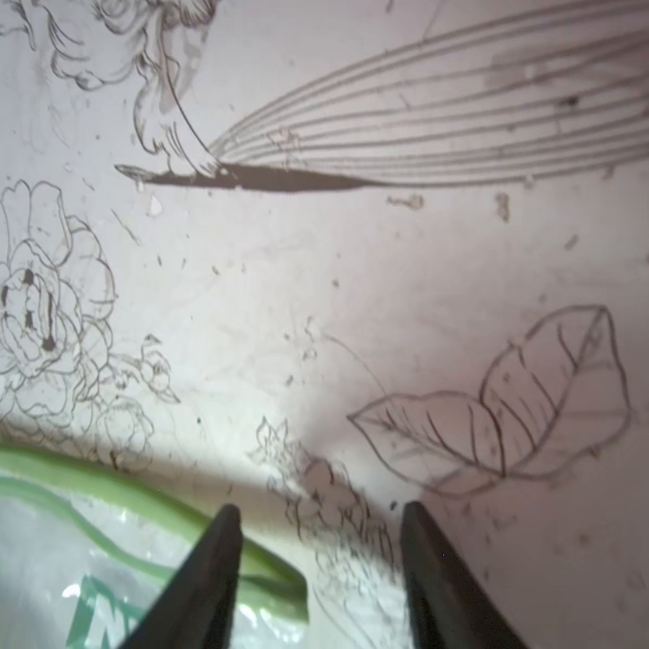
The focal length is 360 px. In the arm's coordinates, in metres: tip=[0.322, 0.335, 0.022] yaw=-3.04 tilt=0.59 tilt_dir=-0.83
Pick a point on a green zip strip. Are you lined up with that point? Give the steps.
Green zip strip: at (273, 587)
Going straight down, the gripper lands at: (339, 502)
Error right in the image ~ -0.020 m
Error up in the image ~ -0.025 m
Image right, in the arm's axes = (cos(yaw), sin(yaw)) = (cos(-3.04), sin(-3.04)) = (-0.995, -0.101)
Image up, in the arm's axes = (-sin(yaw), cos(yaw)) = (0.101, -0.995)
Move = error right * image right + error up * image up = -0.020 * (-0.995, -0.101) + (-0.025) * (0.101, -0.995) = (0.017, 0.027) m
Target = tip + move = (0.322, 0.335) + (0.017, 0.027) = (0.339, 0.362) m
Length of the move = sqrt(0.017**2 + 0.027**2) = 0.032 m
Lined up (within 0.02 m)? 0.032 >= 0.02, so no
